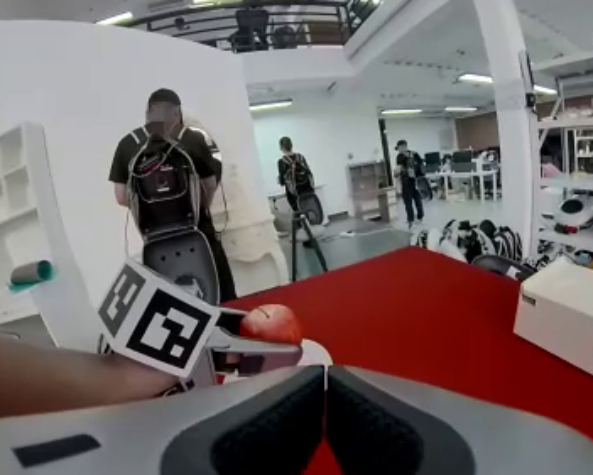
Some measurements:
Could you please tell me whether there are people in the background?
Yes, there are.
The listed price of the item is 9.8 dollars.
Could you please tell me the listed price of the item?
9.8 dollars
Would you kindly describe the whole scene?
A gripper with black-and-white square markers is holding a red apple at a table with a red surface, and another gripper's dark fingers show at the bottom edge. A white box sits on the right side of the table. Behind it is a bright indoor workspace with white walls, shelves, desks and a few people in dark clothing, some wearing backpacks.
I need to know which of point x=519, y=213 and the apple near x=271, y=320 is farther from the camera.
point x=519, y=213
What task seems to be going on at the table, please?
Picking up or placing an apple
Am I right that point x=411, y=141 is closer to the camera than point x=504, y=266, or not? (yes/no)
no
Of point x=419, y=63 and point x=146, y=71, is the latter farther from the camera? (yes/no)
no
